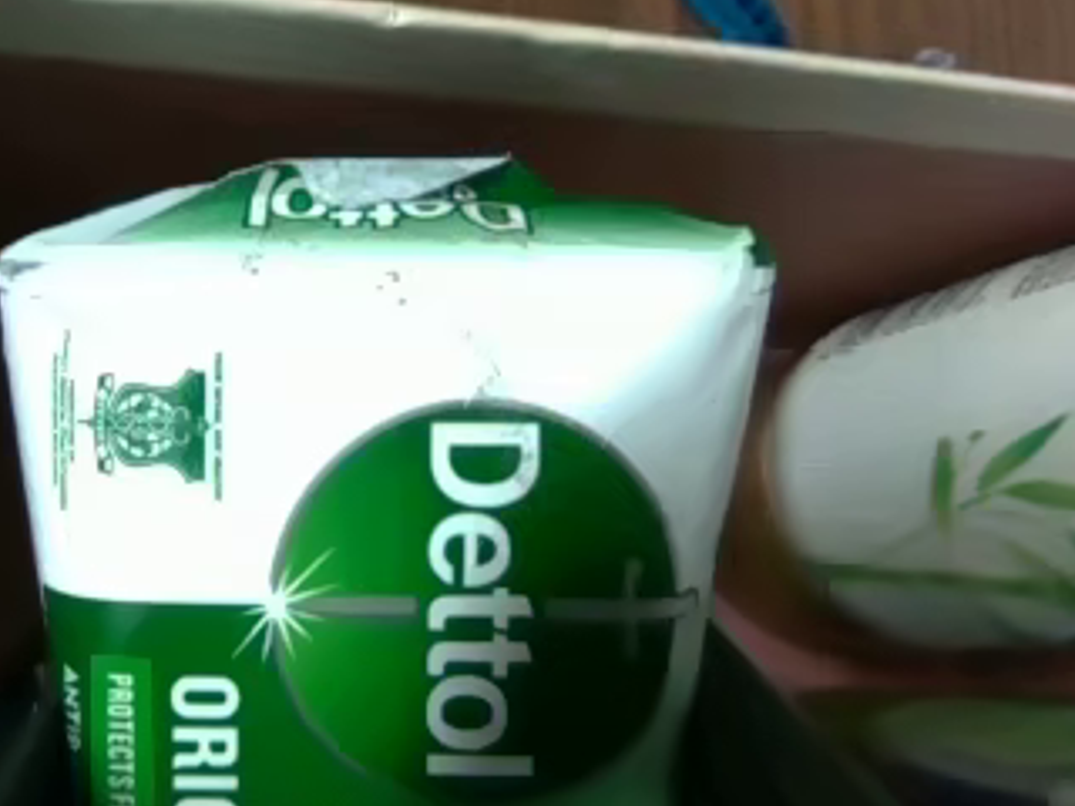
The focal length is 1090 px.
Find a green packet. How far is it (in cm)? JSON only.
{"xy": [381, 371], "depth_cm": 7.0}
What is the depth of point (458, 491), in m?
0.070
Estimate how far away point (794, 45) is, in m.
0.220
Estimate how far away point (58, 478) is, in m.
0.071
